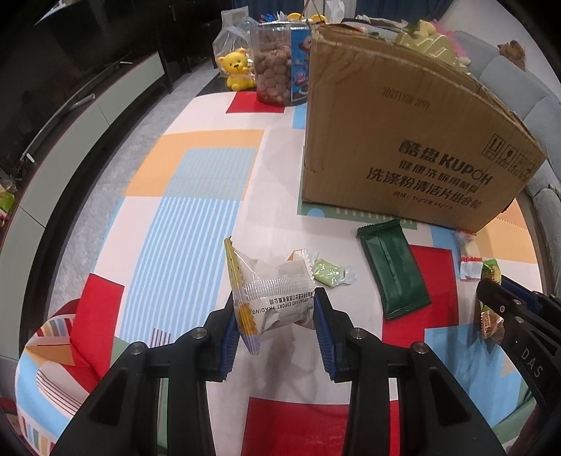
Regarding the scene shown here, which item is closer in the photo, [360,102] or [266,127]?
[360,102]

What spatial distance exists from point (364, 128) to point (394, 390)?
21.1cm

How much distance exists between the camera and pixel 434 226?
0.20 metres

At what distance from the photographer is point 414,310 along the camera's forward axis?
160 millimetres

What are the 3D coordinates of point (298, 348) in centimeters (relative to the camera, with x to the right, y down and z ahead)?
(1.7, 8.9, 15.9)

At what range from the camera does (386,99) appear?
0.10 m

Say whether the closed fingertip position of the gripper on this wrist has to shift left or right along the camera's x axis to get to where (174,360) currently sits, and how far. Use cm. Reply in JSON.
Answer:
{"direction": "left", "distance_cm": 3.5}

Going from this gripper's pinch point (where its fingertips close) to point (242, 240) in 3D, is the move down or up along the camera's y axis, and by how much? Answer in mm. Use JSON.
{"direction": "up", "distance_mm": 33}

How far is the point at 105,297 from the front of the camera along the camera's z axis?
177mm

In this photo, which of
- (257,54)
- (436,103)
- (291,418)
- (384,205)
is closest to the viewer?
(436,103)

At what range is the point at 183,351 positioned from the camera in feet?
0.21

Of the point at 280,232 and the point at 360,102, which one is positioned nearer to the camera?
the point at 360,102

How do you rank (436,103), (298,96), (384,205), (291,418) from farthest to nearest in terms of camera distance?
1. (298,96)
2. (384,205)
3. (291,418)
4. (436,103)

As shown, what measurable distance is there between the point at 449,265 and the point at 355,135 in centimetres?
17.7

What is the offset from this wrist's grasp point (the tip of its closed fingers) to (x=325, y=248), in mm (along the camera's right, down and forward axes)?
(44, -25, 66)

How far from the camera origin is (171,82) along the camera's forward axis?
3.969 feet

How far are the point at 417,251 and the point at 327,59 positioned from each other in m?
0.19

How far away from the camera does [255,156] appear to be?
255mm

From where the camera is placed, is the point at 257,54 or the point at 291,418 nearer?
the point at 291,418

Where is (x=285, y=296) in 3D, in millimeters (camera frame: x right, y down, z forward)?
(3, 26, 96)

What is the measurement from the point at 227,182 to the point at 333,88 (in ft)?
0.54

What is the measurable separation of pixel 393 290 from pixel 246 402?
0.16 metres

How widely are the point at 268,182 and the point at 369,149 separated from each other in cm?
12.3

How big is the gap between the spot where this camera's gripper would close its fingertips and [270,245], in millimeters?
76

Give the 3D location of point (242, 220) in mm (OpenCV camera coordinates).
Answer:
(-36, -18, 214)

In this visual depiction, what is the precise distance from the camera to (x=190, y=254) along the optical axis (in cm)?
19.9

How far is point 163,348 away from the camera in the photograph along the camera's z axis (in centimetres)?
7.0
